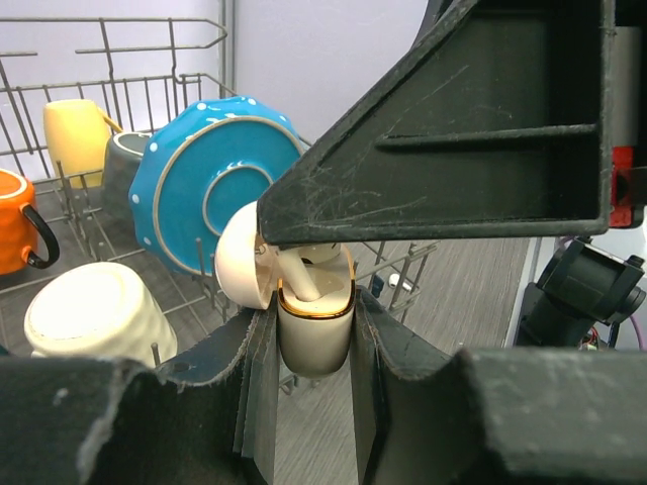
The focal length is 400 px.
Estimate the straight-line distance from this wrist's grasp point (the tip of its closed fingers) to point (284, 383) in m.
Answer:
0.265

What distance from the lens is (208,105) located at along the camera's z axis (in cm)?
34.5

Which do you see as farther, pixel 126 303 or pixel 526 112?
pixel 126 303

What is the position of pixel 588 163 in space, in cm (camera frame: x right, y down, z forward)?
(5.9, -1.8, 8.8)

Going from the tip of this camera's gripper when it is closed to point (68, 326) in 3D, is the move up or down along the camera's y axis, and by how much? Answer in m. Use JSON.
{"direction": "down", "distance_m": 0.038}

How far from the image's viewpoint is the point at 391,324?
0.102 m

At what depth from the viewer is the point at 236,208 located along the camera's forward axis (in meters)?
0.398

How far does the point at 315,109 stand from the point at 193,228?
0.557m

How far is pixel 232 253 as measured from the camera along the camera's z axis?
0.339 ft

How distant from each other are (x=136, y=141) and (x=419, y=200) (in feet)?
1.536

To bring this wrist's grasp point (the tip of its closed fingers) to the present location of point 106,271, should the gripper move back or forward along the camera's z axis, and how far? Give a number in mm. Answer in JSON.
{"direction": "forward", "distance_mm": 158}

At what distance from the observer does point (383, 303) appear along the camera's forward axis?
1.668ft

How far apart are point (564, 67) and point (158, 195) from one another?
31.5cm

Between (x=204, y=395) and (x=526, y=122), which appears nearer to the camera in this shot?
(x=204, y=395)

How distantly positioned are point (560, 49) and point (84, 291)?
31.9 cm

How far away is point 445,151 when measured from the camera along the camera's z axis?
0.095 m

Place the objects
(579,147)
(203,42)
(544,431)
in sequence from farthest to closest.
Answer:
(203,42) → (579,147) → (544,431)

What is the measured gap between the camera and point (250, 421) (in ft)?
0.243

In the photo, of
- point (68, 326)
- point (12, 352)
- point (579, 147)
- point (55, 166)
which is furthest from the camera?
point (55, 166)

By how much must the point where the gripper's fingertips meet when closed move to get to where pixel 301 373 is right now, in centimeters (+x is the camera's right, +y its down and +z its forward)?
(-0.3, 2.0, -3.2)

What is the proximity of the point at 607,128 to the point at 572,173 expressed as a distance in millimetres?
11

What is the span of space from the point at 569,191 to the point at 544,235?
0.045 feet

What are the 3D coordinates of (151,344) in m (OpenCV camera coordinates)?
(-0.134, 0.077, 0.304)

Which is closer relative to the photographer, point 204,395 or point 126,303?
point 204,395

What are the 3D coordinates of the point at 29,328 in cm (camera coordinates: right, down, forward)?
(-20.3, 5.8, 27.1)

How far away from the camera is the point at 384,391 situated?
62mm

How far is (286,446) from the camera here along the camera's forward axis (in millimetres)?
348
